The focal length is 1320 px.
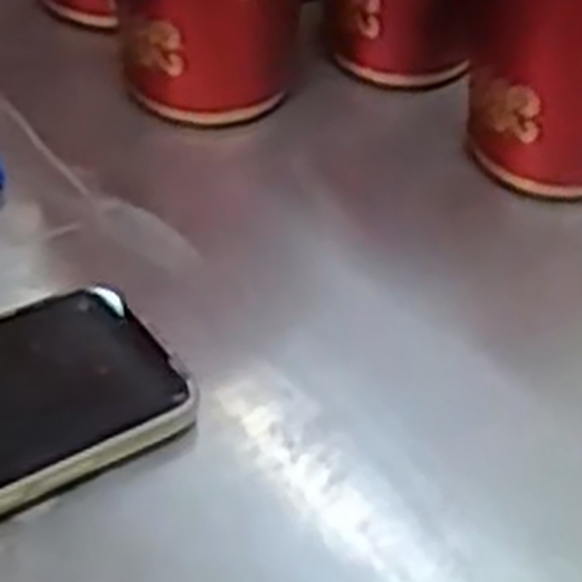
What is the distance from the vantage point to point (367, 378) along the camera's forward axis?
18.99 inches

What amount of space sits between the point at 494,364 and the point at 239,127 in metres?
0.168

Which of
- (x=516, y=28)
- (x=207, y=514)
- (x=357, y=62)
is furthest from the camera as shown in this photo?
(x=357, y=62)

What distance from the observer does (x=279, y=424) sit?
464 millimetres

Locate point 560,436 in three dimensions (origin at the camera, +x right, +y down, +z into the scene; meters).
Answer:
(0.096, 0.052, 0.469)

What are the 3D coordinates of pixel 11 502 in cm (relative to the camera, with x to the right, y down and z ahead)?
(-8.5, 6.4, 42.8)

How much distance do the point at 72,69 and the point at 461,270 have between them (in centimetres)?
21.3

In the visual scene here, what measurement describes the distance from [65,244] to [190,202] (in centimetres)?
5.6

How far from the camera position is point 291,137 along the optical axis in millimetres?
589

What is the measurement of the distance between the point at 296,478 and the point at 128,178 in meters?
0.169

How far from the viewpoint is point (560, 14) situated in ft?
1.628

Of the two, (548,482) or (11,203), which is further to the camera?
(11,203)

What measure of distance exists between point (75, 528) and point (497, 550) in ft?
0.441

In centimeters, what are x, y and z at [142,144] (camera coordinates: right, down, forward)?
(-6.3, -6.3, 57.1)

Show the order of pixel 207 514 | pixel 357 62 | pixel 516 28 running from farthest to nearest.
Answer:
pixel 357 62, pixel 516 28, pixel 207 514

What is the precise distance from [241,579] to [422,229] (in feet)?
0.596

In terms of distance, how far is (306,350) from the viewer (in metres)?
0.492

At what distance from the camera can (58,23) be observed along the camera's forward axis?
2.080ft

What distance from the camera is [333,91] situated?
605mm

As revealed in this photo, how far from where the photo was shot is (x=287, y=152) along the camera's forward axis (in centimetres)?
58.1

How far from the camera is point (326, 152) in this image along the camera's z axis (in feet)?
1.917

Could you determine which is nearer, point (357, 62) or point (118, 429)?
point (118, 429)

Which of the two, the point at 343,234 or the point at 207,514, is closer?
the point at 207,514
